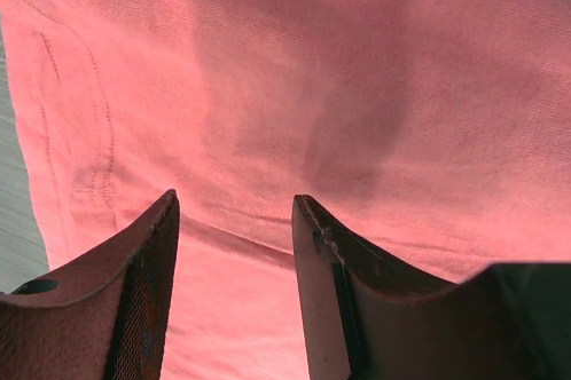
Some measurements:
(1) From where this photo was taken, how far away is the pink cloth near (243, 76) in cm? Format: JSON
Solution: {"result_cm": 15.0}
(2) Which side of the fingers is the pink cloth on, and how far over in cm? Format: JSON Count right as positive.
Solution: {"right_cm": 0.2}
